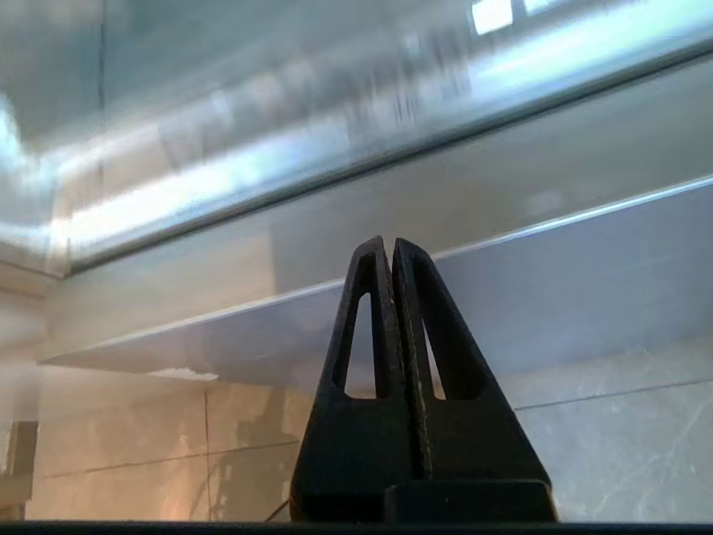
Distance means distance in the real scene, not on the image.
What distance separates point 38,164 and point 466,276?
0.234m

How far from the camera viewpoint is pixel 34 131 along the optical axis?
0.222 metres

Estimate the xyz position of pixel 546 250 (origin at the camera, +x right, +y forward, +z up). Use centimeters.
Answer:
(10.2, 25.5, 0.9)

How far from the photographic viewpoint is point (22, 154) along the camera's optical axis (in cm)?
23.3

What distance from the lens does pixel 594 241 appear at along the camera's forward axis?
25.2 cm

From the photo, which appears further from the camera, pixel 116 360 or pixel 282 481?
pixel 282 481

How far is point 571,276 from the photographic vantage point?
306 millimetres

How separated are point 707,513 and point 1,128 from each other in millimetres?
1014

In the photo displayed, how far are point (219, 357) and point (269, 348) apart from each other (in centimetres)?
3.8

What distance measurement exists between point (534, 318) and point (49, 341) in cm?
37.1

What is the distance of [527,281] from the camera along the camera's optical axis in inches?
11.86

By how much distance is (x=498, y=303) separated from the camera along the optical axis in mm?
337

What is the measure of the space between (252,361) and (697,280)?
353mm

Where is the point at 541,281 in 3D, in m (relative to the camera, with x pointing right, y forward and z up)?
(0.119, 0.306, -0.010)

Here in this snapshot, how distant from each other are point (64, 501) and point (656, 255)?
1425 millimetres

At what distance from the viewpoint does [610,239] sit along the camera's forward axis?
253 millimetres

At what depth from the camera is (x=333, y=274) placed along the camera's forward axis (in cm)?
25.5

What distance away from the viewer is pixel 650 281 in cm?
34.9

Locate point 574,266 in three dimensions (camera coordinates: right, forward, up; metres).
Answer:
(0.132, 0.287, 0.000)
